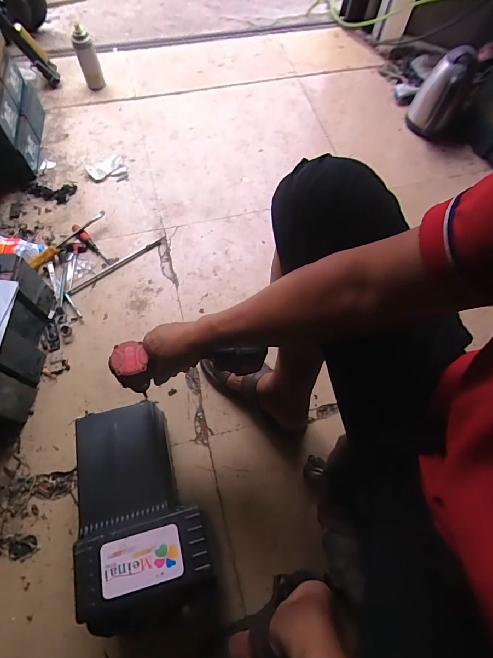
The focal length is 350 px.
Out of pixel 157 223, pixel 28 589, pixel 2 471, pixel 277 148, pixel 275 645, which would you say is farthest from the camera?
pixel 277 148

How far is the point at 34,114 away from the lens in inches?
44.91

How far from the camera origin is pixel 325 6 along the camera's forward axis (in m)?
1.586

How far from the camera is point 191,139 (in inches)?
46.13

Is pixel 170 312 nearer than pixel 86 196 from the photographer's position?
Yes

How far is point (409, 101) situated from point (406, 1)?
35.7 cm

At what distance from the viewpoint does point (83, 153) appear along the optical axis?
1.116m

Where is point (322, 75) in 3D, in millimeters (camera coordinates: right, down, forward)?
(285, -955, 1343)

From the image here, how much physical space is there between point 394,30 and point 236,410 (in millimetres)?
1559

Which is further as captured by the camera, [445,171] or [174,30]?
[174,30]

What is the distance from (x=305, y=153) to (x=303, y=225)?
89.9 cm

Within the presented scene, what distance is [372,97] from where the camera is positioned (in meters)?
1.311

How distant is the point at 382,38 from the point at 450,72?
52.1cm

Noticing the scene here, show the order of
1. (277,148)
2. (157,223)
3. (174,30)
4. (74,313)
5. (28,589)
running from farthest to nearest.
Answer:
(174,30) > (277,148) > (157,223) > (74,313) > (28,589)

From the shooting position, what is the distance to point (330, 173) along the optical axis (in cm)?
41.8

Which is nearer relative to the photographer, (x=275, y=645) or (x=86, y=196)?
(x=275, y=645)

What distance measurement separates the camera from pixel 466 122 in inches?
47.29

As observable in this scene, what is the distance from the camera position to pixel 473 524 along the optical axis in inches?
9.87

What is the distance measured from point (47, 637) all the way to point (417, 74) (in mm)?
1968

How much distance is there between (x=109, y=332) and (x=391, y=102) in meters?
1.278

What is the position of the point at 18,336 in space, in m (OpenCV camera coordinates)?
(-0.483, 0.016, 0.725)

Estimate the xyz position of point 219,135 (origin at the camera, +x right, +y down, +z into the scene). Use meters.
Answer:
(-0.094, -0.652, 1.188)

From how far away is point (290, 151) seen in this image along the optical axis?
1169mm
